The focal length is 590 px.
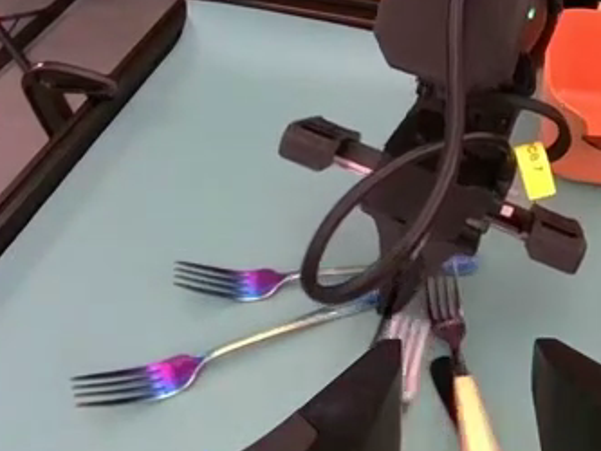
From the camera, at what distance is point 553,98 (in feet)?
1.331

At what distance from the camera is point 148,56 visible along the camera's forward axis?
1.878 feet

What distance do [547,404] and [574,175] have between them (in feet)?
1.294

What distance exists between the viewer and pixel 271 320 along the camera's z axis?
39.1cm

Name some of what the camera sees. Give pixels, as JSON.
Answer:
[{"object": "small yellow label", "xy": [533, 165]}]

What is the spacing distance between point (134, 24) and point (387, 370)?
2348 mm

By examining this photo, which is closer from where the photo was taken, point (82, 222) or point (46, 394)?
point (46, 394)

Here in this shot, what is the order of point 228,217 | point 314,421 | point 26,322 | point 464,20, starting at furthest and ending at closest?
point 228,217 > point 26,322 > point 464,20 > point 314,421

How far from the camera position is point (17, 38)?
7.170ft

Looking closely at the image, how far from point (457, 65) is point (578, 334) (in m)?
0.224

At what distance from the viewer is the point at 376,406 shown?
7.5cm

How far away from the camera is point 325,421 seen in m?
0.071

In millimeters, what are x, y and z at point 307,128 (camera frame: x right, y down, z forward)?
(6, -55, 343)

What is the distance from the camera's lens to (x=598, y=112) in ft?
1.611

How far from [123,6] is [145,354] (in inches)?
86.52

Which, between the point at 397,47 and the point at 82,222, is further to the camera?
the point at 82,222

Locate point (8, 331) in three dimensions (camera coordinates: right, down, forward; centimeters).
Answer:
(-18.1, 6.8, 40.5)

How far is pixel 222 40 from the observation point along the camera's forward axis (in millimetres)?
595
